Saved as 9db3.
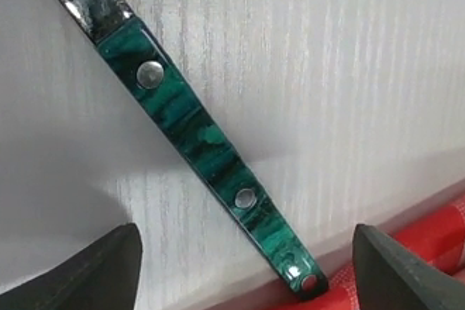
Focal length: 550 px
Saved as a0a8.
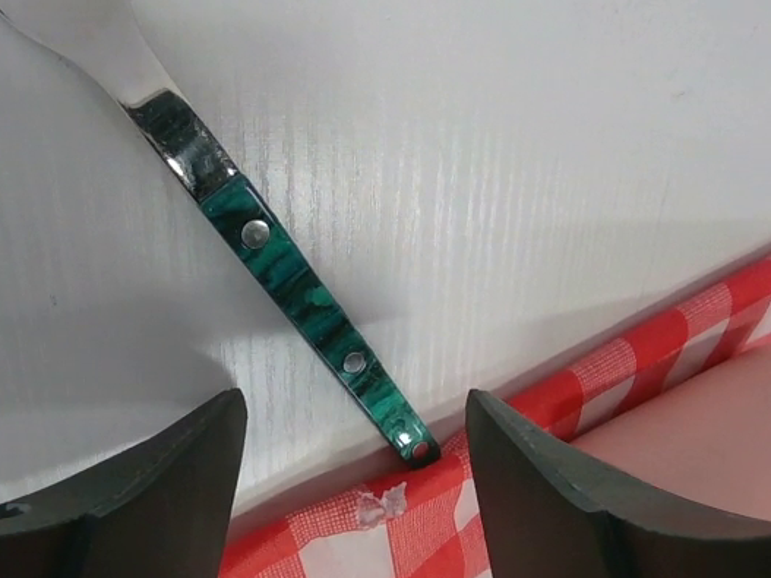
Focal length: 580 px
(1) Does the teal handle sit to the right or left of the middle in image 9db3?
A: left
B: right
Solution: A
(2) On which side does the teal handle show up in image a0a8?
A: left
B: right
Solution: A
